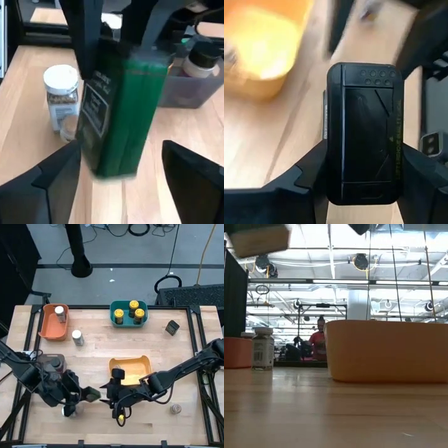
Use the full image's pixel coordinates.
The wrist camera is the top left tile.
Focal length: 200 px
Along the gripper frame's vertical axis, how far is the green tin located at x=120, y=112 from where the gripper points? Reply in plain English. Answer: According to the wrist camera, the green tin located at x=120, y=112 sits relative to the claw's center line at 0.8 inches up.
